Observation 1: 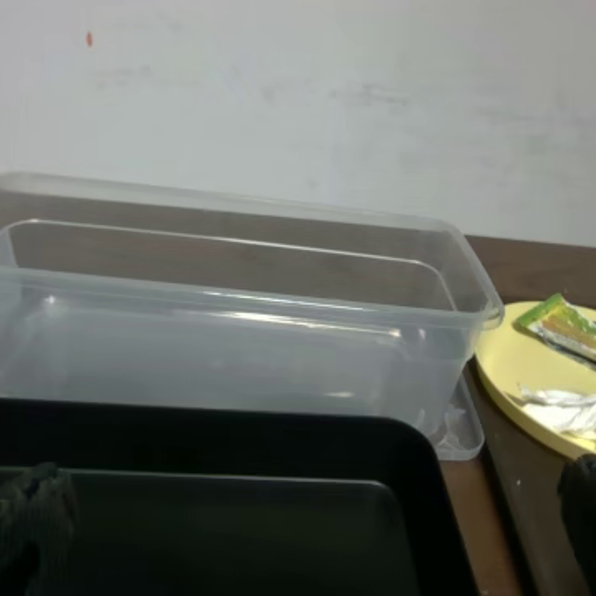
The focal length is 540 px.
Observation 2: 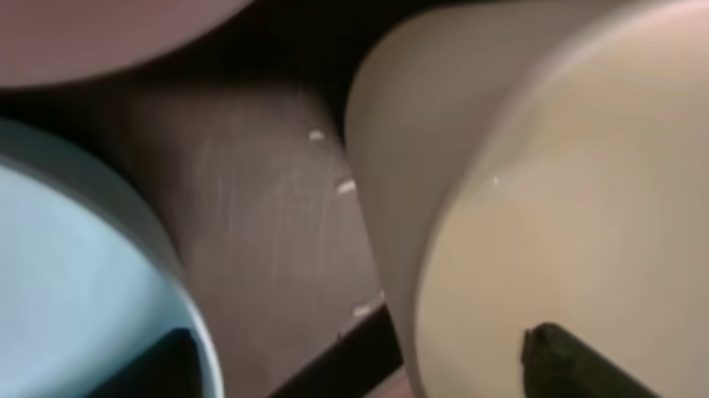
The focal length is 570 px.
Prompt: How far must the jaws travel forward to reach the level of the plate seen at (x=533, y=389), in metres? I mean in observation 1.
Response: Roughly 0.253 metres

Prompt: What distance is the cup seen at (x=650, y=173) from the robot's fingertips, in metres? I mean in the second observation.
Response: Roughly 0.068 metres

